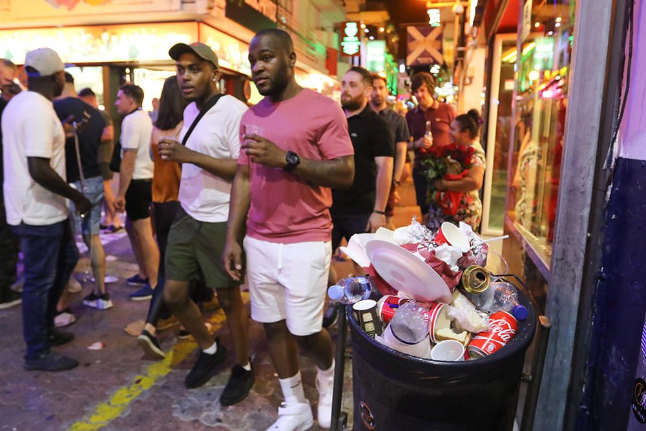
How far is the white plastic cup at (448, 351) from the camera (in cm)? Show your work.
Opposite edges: (431, 351), (465, 351)
Real span ≈ 11.5 cm
Apparent span = 465 - 431 = 34 px
Focal length ≈ 470 px
Depth = focal length * real span / apparent span = 470 * 11.5 / 34 = 159.0 cm
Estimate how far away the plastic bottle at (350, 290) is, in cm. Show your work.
Opposite edges: (327, 295), (375, 288)
Real span ≈ 20.0 cm
Apparent span = sqrt((375 - 327)^2 + (295 - 288)^2) = 49 px
Depth = focal length * real span / apparent span = 470 * 20.0 / 49 = 191.8 cm
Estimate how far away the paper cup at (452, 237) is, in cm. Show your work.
Opposite edges: (435, 235), (470, 247)
Real span ≈ 15.4 cm
Apparent span = sqrt((470 - 435)^2 + (247 - 235)^2) = 37 px
Depth = focal length * real span / apparent span = 470 * 15.4 / 37 = 195.6 cm
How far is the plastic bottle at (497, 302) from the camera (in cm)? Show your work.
Opposite edges: (465, 295), (527, 308)
Real span ≈ 25.2 cm
Apparent span = sqrt((527 - 465)^2 + (308 - 295)^2) = 63 px
Depth = focal length * real span / apparent span = 470 * 25.2 / 63 = 188.0 cm
